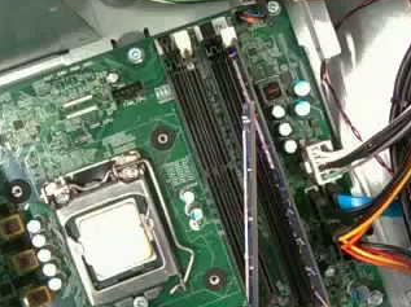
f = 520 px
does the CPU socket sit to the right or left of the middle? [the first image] left
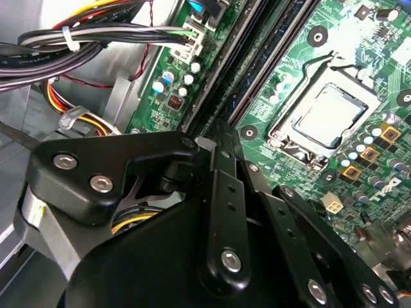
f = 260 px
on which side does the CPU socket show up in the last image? right
